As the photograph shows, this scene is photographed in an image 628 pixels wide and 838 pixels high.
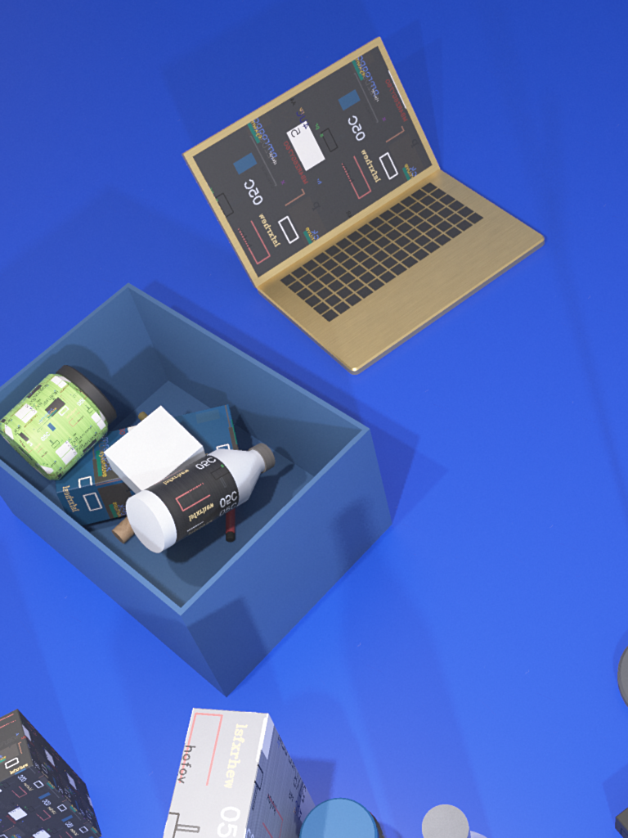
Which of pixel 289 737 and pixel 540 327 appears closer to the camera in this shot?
pixel 289 737

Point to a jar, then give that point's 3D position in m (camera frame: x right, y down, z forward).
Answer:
(58, 421), at (-0.270, 0.003, 1.172)

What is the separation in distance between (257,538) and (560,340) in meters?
0.51

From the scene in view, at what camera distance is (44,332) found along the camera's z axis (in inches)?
60.08

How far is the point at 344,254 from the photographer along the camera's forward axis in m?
1.49

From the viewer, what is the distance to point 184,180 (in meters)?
1.68

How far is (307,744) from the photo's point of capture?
108.1cm

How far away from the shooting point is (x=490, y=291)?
55.83 inches

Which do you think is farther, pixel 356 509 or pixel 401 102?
pixel 401 102

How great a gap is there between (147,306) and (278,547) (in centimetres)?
37.3

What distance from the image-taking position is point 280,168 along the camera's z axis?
1.47 metres

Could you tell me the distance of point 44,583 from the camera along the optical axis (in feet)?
4.13

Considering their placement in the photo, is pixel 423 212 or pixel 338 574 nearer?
pixel 338 574

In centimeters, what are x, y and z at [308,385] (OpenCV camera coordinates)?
(-0.7, -4.1, 137.4)

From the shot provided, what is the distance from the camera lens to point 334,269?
1.48m

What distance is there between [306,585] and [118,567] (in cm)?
19.9

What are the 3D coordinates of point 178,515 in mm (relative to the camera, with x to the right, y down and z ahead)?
(-134, 95, 1100)

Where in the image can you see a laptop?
(352, 211)

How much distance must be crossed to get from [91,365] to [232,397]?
17.2 cm
